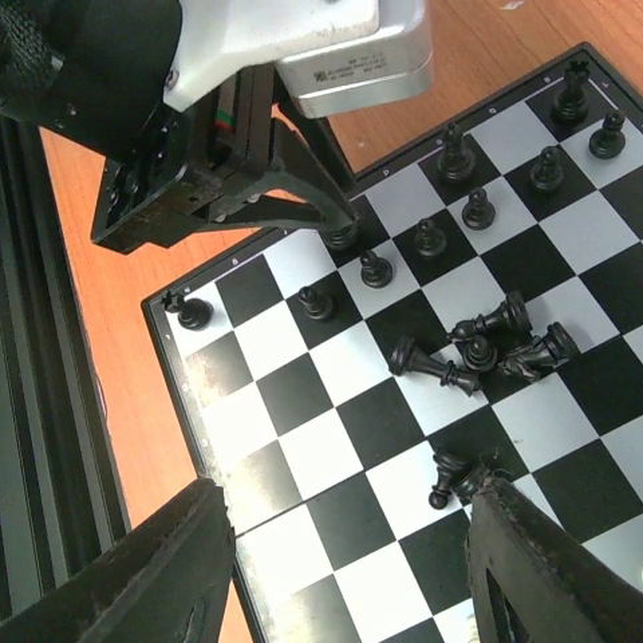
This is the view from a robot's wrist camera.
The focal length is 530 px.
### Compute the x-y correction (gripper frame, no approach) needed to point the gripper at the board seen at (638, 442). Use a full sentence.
To line the gripper up with the board seen at (638, 442) in its own frame, it should move 0.116 m to the right and 0.063 m down.

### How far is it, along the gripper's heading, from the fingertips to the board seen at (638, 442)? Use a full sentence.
The forward distance from the fingertips along the approach axis to the board seen at (638, 442) is 0.098 m.

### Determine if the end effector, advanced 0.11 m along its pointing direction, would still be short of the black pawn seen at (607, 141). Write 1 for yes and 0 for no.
1

